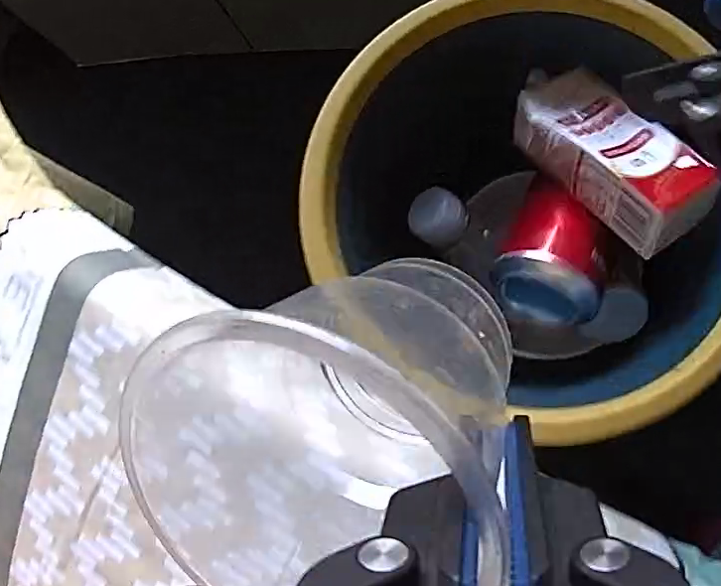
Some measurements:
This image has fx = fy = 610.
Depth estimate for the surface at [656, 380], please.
Maybe 24.8 cm.
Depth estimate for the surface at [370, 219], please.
Maybe 32.4 cm.
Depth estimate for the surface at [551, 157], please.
Maybe 31.8 cm.
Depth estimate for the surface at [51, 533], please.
Maybe 25.0 cm.
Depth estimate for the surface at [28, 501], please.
Maybe 25.5 cm.
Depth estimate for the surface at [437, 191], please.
Maybe 35.5 cm.
